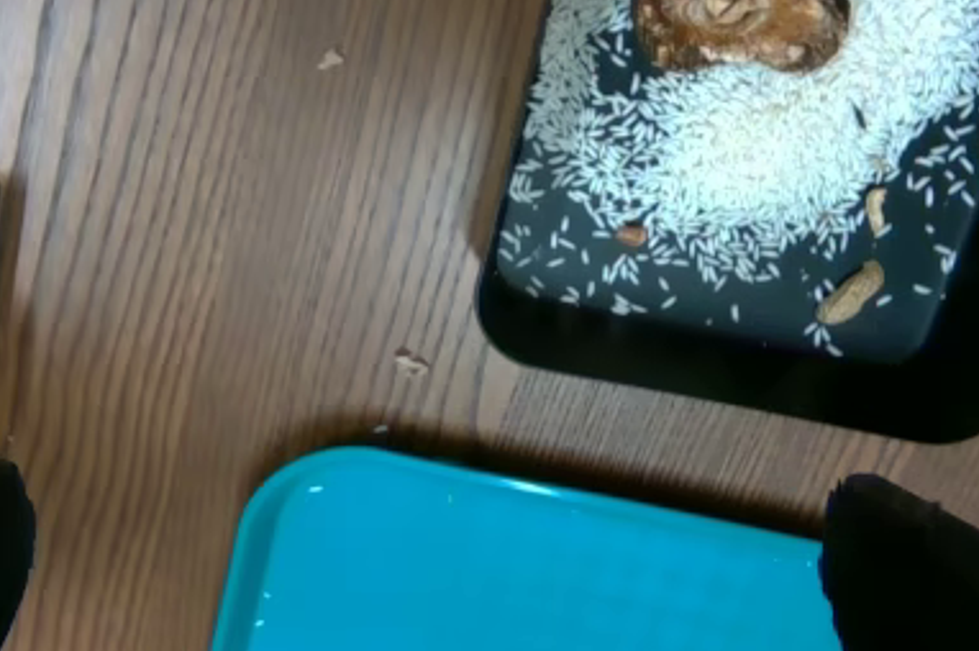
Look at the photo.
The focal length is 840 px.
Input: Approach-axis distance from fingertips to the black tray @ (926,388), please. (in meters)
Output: 0.18 m
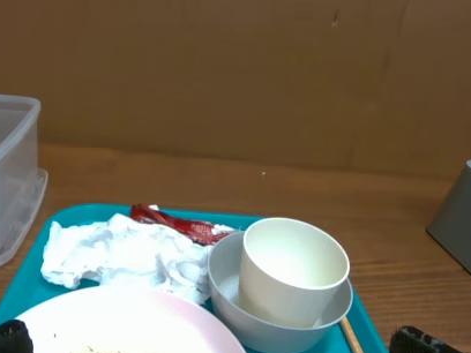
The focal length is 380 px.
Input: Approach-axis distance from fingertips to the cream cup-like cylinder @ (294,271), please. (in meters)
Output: 0.18 m
